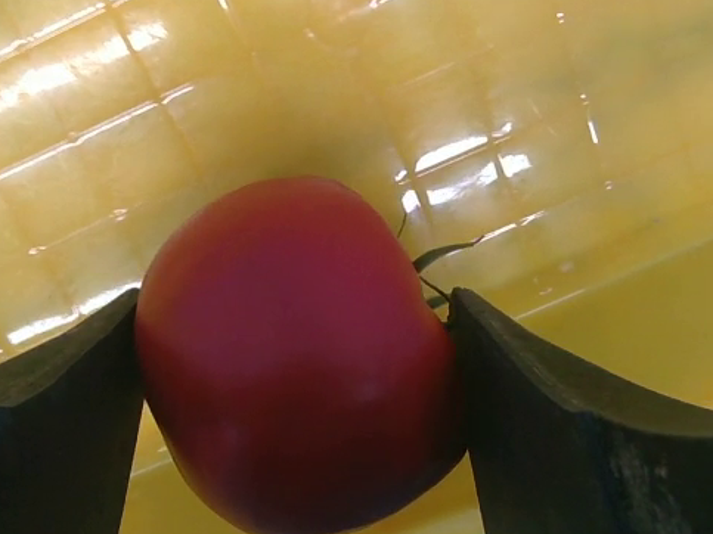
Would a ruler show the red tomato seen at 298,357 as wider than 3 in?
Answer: no
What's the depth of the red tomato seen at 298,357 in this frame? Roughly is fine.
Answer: 11 cm
